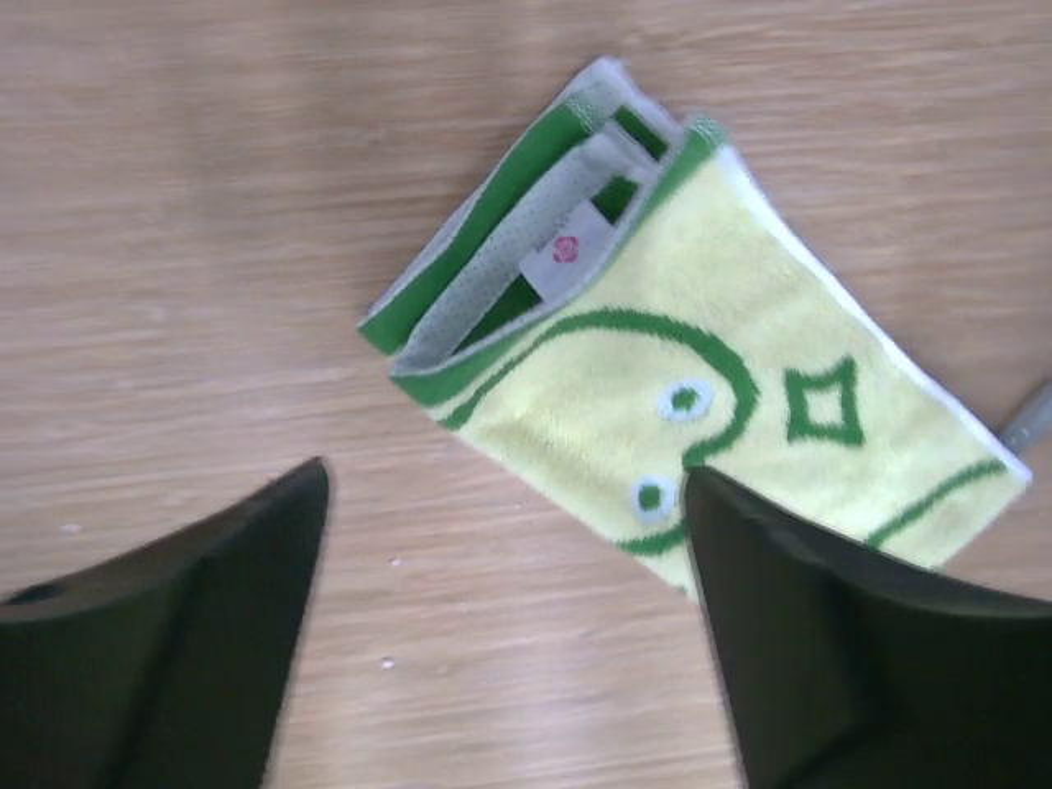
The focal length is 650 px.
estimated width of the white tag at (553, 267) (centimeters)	1.7
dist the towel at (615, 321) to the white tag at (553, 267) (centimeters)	2.9
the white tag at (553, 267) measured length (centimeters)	3.4
